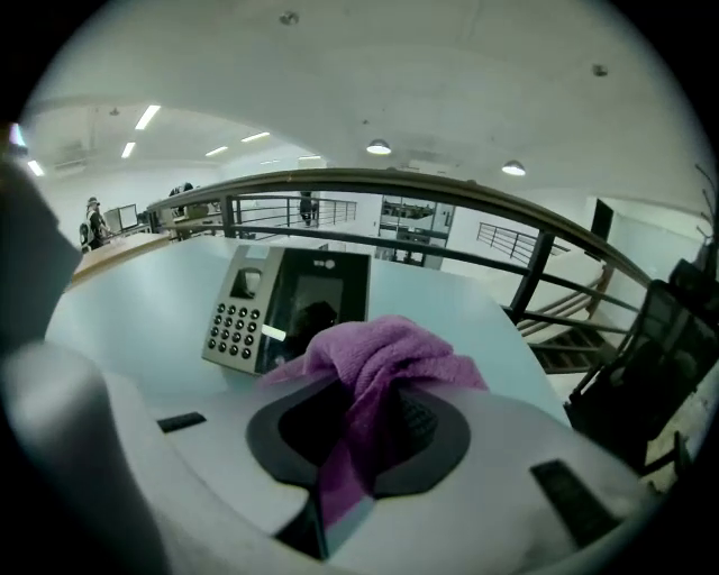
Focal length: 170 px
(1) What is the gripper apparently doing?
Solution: Handling a purple cloth
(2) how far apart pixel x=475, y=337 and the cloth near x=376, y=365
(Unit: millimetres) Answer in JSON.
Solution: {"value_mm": 218}
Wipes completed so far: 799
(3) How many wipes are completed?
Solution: 799 wipes
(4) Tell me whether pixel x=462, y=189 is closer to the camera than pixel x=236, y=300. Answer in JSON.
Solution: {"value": false}
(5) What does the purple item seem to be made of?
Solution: Soft, fluffy fabric
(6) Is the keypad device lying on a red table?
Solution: No, the table under it is pale blue or white.
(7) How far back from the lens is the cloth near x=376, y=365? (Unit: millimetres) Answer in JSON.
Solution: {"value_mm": 87}
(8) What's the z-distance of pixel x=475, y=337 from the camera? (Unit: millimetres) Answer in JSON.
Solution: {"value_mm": 223}
